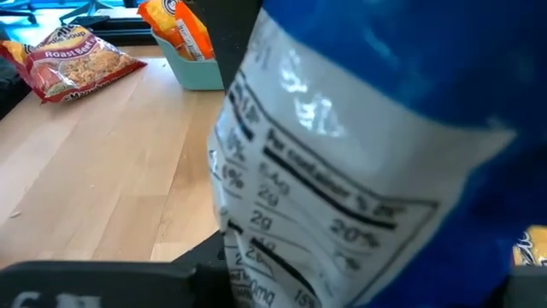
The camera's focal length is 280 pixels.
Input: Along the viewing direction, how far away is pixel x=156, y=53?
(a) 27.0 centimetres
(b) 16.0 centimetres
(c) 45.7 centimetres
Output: (c)
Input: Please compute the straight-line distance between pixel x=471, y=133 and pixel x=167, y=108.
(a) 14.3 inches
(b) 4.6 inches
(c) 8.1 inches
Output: (a)
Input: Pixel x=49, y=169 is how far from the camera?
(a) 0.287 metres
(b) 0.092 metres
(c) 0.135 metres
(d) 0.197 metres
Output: (a)
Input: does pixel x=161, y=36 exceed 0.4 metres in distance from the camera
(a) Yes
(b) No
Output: (b)
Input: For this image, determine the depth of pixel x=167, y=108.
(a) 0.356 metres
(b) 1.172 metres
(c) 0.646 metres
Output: (a)
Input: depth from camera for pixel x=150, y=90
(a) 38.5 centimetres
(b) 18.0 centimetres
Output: (a)
